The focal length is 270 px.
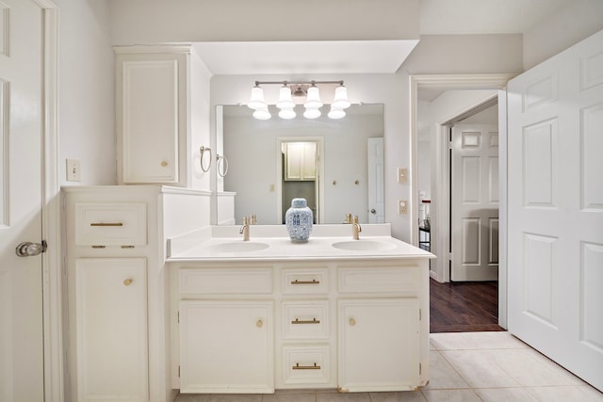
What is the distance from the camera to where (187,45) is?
1.67 metres

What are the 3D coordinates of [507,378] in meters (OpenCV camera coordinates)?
(1.21, 1.05, 1.62)

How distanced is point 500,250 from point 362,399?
1.63 metres

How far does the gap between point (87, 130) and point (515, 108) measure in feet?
9.22

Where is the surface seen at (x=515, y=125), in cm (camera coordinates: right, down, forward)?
(158, -56, 203)

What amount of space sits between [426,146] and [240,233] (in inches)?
215

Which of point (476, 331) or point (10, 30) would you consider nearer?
point (10, 30)

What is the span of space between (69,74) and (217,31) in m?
0.81

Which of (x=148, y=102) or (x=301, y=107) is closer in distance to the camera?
(x=148, y=102)

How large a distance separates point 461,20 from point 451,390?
7.73 feet

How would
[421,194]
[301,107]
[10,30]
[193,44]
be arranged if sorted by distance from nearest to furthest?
[10,30]
[193,44]
[301,107]
[421,194]

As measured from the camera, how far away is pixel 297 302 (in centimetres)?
142

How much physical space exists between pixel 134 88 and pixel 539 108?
2.62 metres

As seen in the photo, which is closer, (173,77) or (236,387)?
(236,387)

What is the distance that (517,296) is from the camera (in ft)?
6.65

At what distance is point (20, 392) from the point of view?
3.90ft

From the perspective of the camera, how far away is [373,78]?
2035 millimetres

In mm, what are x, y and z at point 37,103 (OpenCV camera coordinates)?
(-1199, -444, 1247)

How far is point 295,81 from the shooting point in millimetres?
2008

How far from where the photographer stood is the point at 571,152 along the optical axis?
5.34ft

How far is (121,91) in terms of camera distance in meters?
1.68

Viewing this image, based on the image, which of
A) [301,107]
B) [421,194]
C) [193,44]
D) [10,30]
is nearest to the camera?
[10,30]

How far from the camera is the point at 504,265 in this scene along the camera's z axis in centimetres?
217
